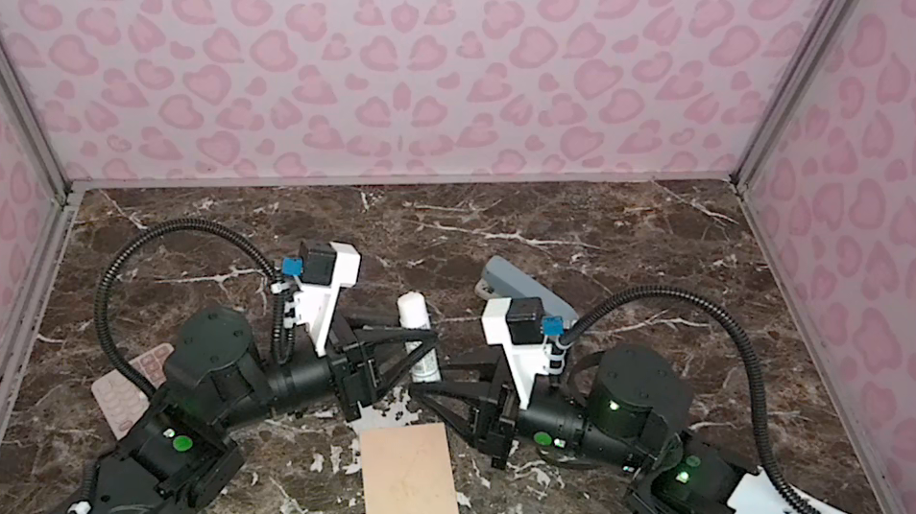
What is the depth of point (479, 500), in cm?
88.4
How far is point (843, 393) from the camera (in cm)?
102.2
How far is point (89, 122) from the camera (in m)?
1.174
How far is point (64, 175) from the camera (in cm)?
125.1
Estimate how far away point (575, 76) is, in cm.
112.1
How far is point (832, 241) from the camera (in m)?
1.061
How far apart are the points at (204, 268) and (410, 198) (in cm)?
35.8
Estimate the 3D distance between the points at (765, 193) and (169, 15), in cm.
101.6
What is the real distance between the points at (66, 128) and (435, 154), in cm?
61.5
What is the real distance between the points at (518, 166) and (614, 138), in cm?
16.4
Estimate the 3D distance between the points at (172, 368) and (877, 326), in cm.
94.6
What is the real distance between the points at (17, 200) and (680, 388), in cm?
101.7
